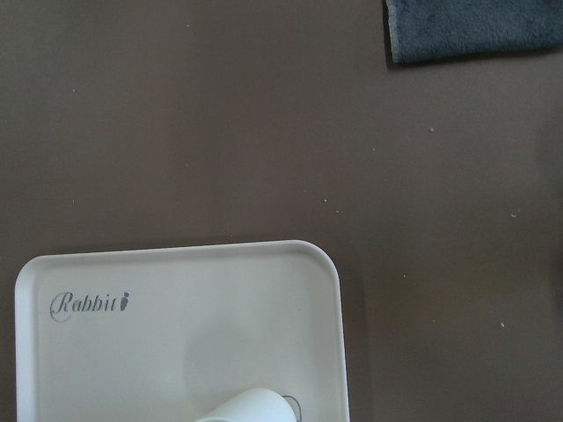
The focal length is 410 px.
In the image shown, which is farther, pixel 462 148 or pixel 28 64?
pixel 28 64

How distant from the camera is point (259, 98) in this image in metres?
0.344

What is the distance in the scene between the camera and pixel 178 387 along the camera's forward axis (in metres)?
0.346

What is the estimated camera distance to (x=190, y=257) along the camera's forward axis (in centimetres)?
34.9

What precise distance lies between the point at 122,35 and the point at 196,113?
0.113 metres

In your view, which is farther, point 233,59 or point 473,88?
point 233,59

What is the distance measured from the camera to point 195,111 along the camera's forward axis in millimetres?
359

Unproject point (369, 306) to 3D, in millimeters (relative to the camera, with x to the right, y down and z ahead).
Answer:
(66, 74, 310)

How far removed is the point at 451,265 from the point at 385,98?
0.135m

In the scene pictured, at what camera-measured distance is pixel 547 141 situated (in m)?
0.285

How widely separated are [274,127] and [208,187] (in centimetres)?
7.6

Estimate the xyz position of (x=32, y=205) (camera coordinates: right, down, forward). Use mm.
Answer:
(-247, -4, 400)

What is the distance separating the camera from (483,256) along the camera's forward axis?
29.1 centimetres

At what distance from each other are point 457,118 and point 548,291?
13.7 cm

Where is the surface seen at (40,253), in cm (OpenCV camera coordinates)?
(-23.5, 4.3, 39.4)

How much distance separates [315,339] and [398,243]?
0.323ft

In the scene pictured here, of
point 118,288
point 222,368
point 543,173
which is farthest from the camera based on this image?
point 118,288

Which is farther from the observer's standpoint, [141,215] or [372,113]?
[141,215]

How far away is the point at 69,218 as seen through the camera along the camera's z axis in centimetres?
38.8

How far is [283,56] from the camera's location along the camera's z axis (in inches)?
13.39

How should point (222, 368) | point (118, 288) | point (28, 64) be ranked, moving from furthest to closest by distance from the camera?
1. point (28, 64)
2. point (118, 288)
3. point (222, 368)

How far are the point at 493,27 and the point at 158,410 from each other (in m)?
0.401

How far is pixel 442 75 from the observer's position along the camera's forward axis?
30.6 cm
